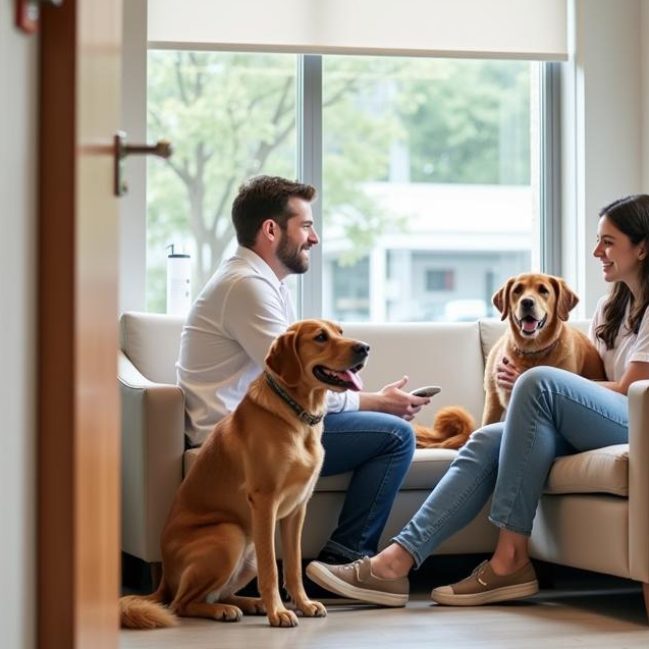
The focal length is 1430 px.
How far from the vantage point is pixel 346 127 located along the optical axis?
5.60m

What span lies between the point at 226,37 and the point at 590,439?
2.23 metres

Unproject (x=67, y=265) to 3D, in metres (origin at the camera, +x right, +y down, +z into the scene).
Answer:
(-0.39, -0.09, 2.22)

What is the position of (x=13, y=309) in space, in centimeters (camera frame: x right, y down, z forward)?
(-45, -2, 212)

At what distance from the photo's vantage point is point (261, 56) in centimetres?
537

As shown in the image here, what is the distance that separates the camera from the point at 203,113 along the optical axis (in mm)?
5390

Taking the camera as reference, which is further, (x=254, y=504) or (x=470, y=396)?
(x=470, y=396)

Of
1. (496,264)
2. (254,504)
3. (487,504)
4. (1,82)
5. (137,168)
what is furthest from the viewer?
(496,264)

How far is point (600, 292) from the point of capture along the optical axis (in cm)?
545

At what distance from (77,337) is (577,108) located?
3667 millimetres

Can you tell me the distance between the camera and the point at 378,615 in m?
3.65

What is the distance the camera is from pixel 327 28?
17.3ft

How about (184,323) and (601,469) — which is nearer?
(601,469)

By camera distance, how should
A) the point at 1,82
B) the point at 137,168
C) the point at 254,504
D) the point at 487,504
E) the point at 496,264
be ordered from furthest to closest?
the point at 496,264 > the point at 137,168 > the point at 487,504 > the point at 254,504 > the point at 1,82

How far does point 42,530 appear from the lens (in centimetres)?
222

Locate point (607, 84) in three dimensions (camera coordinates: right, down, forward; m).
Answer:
(1.10, -0.93, 5.49)

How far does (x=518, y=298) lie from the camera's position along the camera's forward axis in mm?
4203

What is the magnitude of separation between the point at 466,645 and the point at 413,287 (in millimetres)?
3249

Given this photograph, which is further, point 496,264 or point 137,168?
point 496,264

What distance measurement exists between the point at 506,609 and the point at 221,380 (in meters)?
1.02

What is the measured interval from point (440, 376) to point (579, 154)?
49.4 inches

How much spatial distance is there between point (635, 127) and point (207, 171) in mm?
1669

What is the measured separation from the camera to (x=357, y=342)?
3.56 meters
